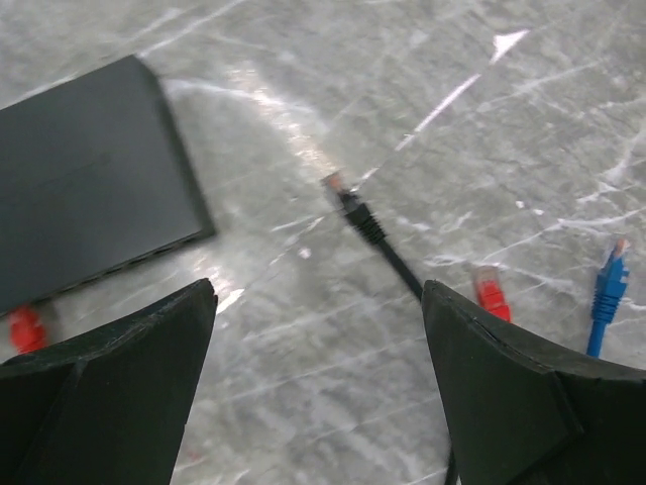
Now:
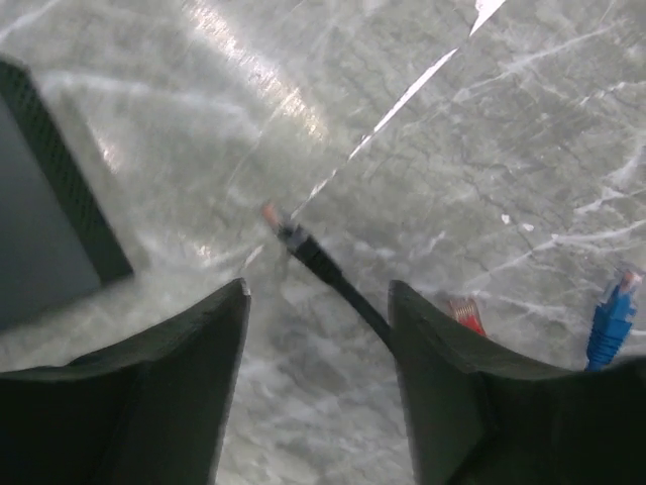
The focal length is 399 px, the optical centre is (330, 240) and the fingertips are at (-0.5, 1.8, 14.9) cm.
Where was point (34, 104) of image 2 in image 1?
[160, 101]
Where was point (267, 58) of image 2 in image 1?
[336, 75]
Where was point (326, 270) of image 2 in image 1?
[374, 232]
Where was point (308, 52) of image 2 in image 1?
[367, 72]
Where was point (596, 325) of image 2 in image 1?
[597, 291]
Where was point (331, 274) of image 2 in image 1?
[378, 237]
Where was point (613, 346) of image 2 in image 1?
[612, 304]
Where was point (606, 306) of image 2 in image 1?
[604, 271]
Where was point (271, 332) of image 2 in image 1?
[323, 289]
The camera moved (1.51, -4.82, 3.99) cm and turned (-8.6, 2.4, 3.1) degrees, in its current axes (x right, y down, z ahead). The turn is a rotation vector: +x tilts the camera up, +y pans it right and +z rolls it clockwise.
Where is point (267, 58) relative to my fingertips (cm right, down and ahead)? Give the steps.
In image 1: (336, 75)
Lens distortion: small
Without the rotation = (336, 75) rotated by (8.6, -2.4, -3.1) degrees = (308, 0)
Parallax in y = 0 - 58 = -58 px
Pixels from centre = 0 - 240 = -240 px
Depth = (focal length · move down - pixels from centre · move ahead) / parallax = (399 · (-4.82) - (-240) · 3.99) / (-58) = (-1923.18 - (-957.6)) / (-58) = -965.58 / (-58) = 16.6 cm
Right of the camera = (x - centre x) · depth / focal length = (267 - 330) · 16.6 / 399 = -2.6 cm
Down from the camera = (y - centre y) · depth / focal length = (58 - 240) · 16.6 / 399 = -7.6 cm
From the fingertips = (right, down, depth) - fingertips = (-2.6, -7.6, 16.6) - (-0.5, 1.8, 14.9) = (-2.1, -9.4, 1.7) cm
Between the fingers? no
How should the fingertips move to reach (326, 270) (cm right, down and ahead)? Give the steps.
In image 1: (374, 232)
Lens distortion: small
Without the rotation = (374, 232) rotated by (8.6, -2.4, -3.1) degrees = (356, 170)
Parallax in y = 170 - 270 = -100 px
Pixels from centre = 170 - 240 = -70 px
Depth = (focal length · move down - pixels from centre · move ahead) / parallax = (399 · (-4.82) - (-70) · 3.99) / (-100) = (-1923.18 - (-279.3)) / (-100) = -1643.88 / (-100) = 16.4 cm
Right of the camera = (x - centre x) · depth / focal length = (326 - 330) · 16.4 / 399 = -0.2 cm
Down from the camera = (y - centre y) · depth / focal length = (270 - 240) · 16.4 / 399 = 1.2 cm
From the fingertips = (right, down, depth) - fingertips = (-0.2, 1.2, 16.4) - (-0.5, 1.8, 14.9) = (0.3, -0.6, 1.5) cm
Between the fingers? maybe
